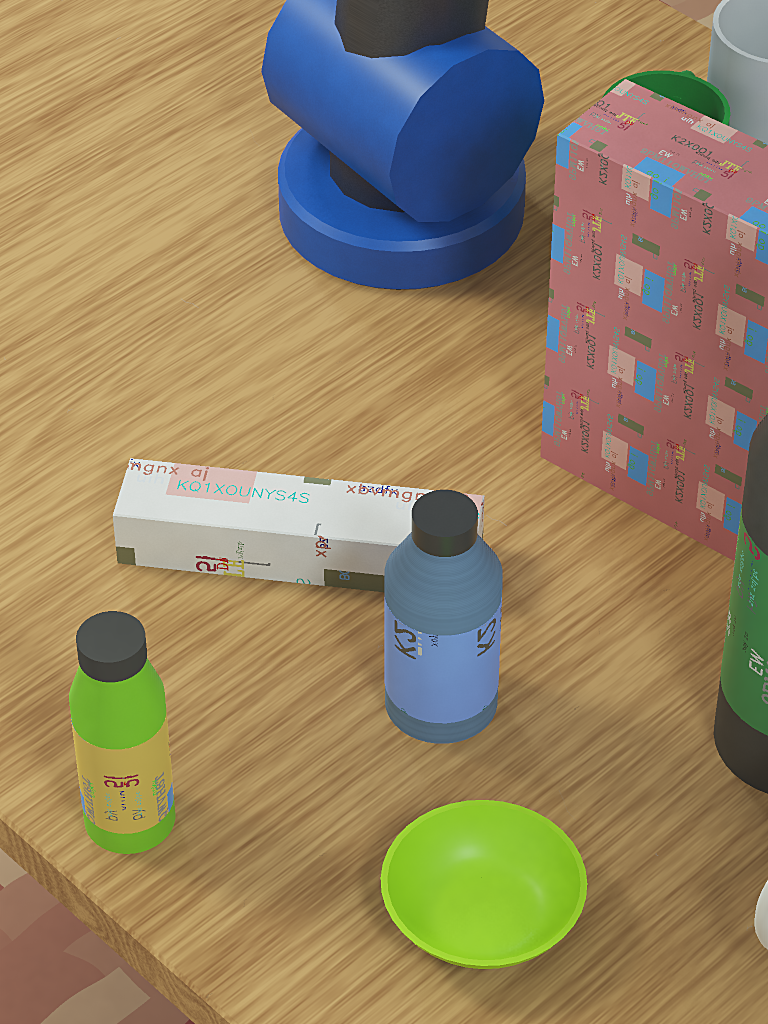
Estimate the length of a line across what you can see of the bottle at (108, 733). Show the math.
Real span ≈ 4.1 cm
Edge pixels: (73, 737), (167, 727)
Span in pixels = √((167 - 73)² + (737 - 727)²) = 95 px
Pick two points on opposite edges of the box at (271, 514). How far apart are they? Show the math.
Real span ≈ 5.3 cm
Edge pixels: (265, 578), (276, 474)
Span in pixels = √((276 - 265)² + (578 - 474)²) = 105 px
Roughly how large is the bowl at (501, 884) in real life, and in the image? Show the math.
Real span ≈ 9.1 cm
Edge pixels: (381, 884), (586, 884)
Span in pixels = 586 - 381 = 205 px
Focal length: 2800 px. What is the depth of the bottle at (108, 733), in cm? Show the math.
Distance = focal length × real span / span in pixels = 2800 × 4.1 / 95 = 120.8 cm
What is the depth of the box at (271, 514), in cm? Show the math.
Distance = focal length × real span / span in pixels = 2800 × 5.3 / 105 = 141.3 cm
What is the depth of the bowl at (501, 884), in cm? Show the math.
Distance = focal length × real span / span in pixels = 2800 × 9.1 / 205 = 124.3 cm
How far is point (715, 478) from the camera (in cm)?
138.6
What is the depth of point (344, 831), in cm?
129.4
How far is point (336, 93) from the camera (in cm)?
150.5
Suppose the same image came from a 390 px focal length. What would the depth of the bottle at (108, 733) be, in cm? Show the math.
Distance = focal length × real span / span in pixels = 390 × 4.1 / 95 = 16.8 cm
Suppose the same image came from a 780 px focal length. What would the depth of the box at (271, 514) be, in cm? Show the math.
Distance = focal length × real span / span in pixels = 780 × 5.3 / 105 = 39.4 cm
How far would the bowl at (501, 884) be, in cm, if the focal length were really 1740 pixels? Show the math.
Distance = focal length × real span / span in pixels = 1740 × 9.1 / 205 = 77.2 cm
